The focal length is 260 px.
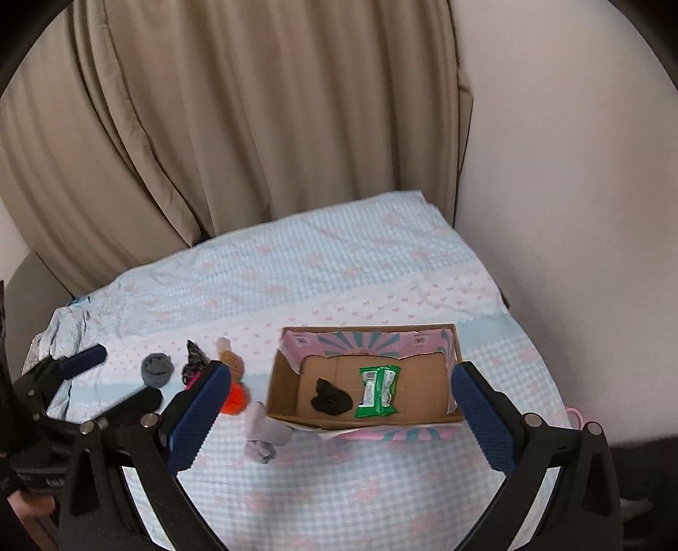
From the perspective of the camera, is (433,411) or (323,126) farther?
(323,126)

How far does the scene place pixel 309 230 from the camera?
2.495ft

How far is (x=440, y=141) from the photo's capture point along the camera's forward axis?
781 millimetres

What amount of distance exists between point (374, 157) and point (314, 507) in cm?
98.0

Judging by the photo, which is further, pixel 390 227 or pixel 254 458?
pixel 390 227

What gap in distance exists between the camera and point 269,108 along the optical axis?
0.644m

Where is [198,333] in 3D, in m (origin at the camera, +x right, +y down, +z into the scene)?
(-0.381, 0.117, 0.622)

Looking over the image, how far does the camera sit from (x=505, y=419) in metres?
0.065

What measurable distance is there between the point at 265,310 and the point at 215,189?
19.09 inches

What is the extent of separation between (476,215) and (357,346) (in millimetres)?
654

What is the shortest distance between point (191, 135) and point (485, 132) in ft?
2.943

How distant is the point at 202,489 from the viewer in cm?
35.2

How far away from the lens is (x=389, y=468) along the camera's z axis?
35.6 centimetres

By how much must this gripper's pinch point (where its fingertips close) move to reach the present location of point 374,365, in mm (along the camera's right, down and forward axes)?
(67, 110, 363)

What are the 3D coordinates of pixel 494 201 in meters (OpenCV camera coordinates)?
(0.478, -0.272, 0.670)

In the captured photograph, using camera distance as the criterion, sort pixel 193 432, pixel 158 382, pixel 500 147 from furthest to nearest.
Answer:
pixel 500 147, pixel 158 382, pixel 193 432

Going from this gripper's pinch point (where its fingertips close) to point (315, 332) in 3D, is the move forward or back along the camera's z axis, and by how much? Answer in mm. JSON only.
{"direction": "forward", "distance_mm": 336}

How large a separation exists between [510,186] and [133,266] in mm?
1486

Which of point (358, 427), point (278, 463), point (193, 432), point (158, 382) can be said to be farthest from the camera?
point (158, 382)

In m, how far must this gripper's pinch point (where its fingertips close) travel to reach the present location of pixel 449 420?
0.286

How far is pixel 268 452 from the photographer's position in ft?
1.310

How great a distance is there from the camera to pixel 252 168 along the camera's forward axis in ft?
2.719

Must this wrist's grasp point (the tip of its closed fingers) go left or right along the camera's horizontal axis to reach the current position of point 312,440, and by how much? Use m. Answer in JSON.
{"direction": "left", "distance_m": 0.050}

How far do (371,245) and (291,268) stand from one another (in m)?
0.231

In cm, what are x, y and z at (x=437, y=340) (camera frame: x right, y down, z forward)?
(17.7, 9.2, 44.5)

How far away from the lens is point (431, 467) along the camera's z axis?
1.120ft

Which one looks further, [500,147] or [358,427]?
[500,147]
